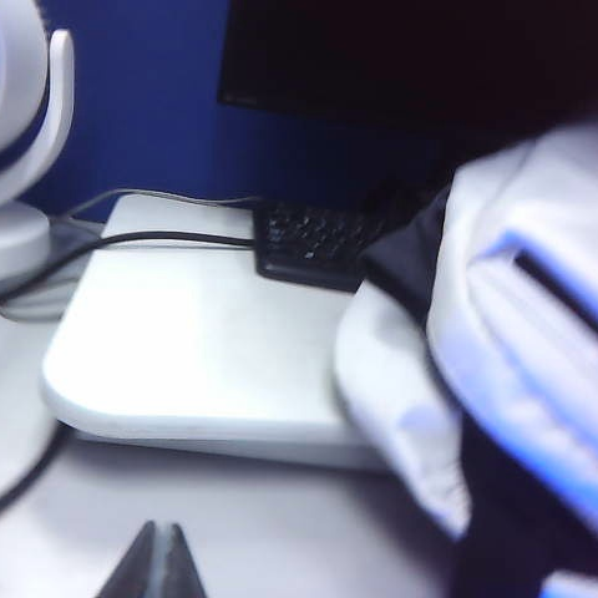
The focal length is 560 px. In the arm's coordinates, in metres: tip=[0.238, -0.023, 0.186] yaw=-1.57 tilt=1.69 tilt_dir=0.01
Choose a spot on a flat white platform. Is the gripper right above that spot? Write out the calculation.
Flat white platform: at (183, 361)
Spot straight below the gripper: below the image
Gap right in the image ≈ 0.002 m
Gap up in the image ≈ 0.252 m
Image right, in the arm's axes = (cos(yaw), sin(yaw)) = (cos(-1.57), sin(-1.57)) = (0.001, -1.000)
Image up, in the arm's axes = (-sin(yaw), cos(yaw)) = (1.000, 0.001)
Move = gap right × image right + gap up × image up = 0.002 × (0.001, -1.000) + 0.252 × (1.000, 0.001) = (0.252, -0.002) m
New position = tip + move = (0.238, -0.023) + (0.252, -0.002) = (0.490, -0.025) m
Distance to move = √(0.252² + (-0.002)²) = 0.252 m
Lined up (within 0.02 m)? 0.252 ≥ 0.02, so no
